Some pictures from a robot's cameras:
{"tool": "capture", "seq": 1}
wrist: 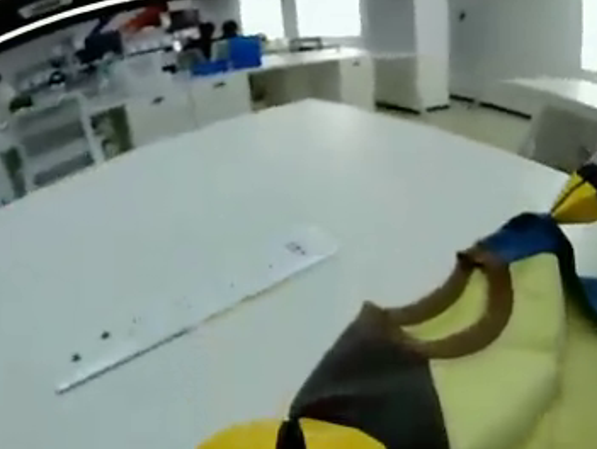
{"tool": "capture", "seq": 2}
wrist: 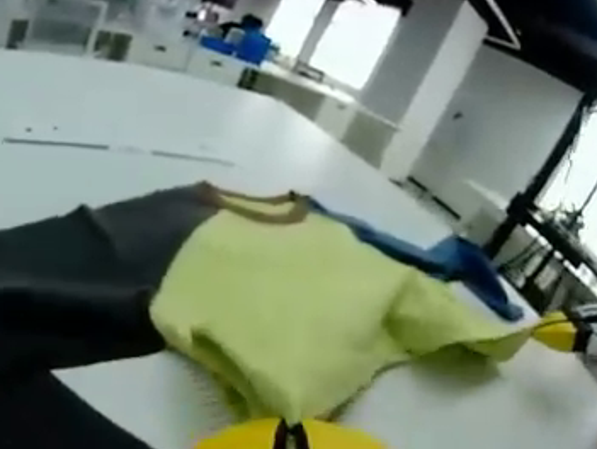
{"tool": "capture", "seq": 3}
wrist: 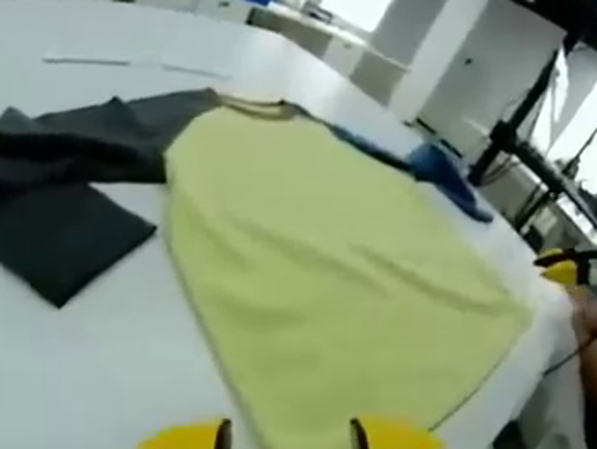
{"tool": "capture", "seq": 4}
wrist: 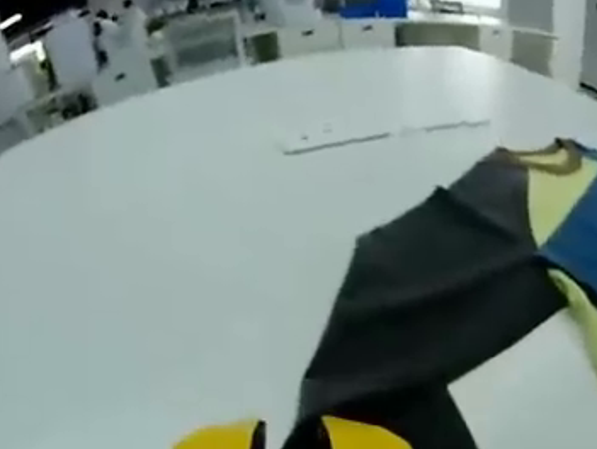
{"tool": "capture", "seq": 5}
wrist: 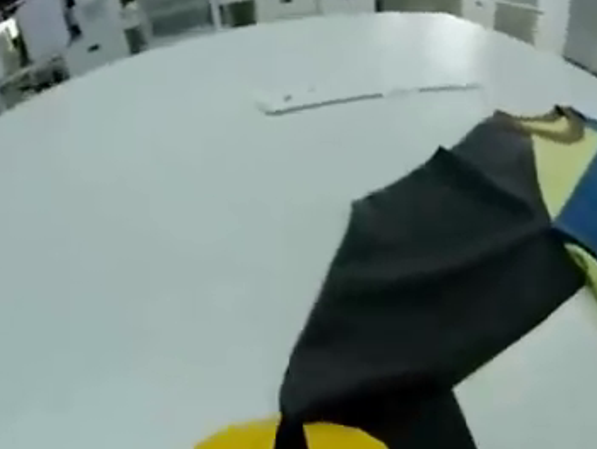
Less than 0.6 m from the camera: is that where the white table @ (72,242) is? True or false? True
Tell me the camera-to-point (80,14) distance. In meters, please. 1.6 m
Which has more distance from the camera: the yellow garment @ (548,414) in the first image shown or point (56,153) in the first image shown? Point (56,153) in the first image shown
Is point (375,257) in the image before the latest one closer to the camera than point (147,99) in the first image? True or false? True
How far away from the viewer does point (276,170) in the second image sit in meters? 0.5 m
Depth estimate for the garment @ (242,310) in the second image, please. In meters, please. 0.2 m
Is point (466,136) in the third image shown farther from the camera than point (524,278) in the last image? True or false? True
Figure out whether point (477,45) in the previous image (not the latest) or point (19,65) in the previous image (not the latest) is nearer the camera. Point (19,65) in the previous image (not the latest)
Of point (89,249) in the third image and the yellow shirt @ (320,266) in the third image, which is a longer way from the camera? The yellow shirt @ (320,266) in the third image
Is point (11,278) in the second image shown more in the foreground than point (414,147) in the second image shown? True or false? True
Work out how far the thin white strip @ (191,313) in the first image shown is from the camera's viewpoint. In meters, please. 0.3 m
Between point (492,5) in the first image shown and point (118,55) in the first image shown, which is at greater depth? Point (118,55) in the first image shown
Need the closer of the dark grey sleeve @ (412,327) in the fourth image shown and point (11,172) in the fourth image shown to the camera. The dark grey sleeve @ (412,327) in the fourth image shown
